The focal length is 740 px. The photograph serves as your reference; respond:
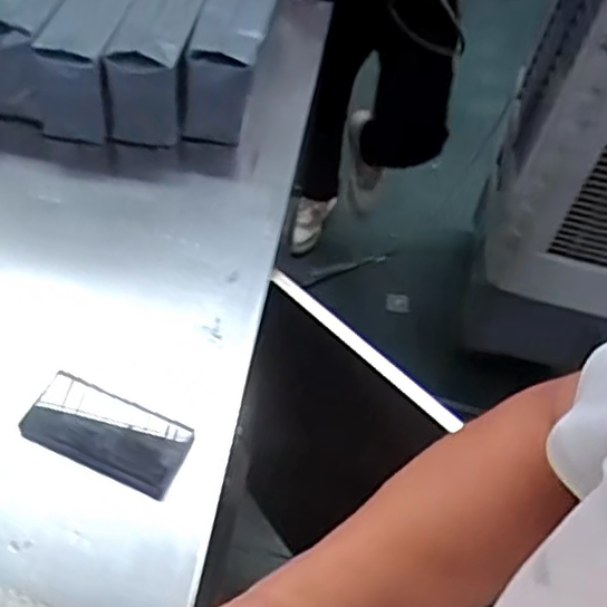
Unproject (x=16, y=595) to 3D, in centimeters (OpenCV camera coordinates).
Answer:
(-25.0, 25.3, 64.2)

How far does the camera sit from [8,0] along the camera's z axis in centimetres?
102.0

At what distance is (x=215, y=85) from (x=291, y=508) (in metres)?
0.801

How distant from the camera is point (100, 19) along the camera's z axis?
101.8 centimetres

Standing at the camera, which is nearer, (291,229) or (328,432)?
(328,432)

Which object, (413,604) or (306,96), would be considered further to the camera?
(306,96)

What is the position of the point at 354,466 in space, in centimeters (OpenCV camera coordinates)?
(8.6, 27.9, 128.4)

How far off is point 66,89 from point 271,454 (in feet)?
2.334

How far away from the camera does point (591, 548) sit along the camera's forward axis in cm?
27.9

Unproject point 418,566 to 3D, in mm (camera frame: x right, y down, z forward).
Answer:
(70, 159, 459)

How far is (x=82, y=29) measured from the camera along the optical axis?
0.992m

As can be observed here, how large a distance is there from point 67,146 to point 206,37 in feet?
0.839

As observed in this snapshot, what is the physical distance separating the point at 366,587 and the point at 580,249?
1.307 metres

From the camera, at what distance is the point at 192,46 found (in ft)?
3.219

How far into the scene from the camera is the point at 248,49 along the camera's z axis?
39.38 inches

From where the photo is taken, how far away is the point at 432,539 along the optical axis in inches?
17.92

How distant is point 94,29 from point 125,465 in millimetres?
611

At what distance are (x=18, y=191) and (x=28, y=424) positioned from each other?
0.371 metres

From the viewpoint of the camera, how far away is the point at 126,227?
961 millimetres

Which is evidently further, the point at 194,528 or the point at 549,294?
the point at 549,294

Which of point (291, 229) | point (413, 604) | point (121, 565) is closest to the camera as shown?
point (413, 604)

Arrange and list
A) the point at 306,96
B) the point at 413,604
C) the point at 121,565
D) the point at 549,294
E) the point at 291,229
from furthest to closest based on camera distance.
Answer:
the point at 291,229, the point at 549,294, the point at 306,96, the point at 121,565, the point at 413,604

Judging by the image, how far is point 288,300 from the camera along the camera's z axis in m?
1.031
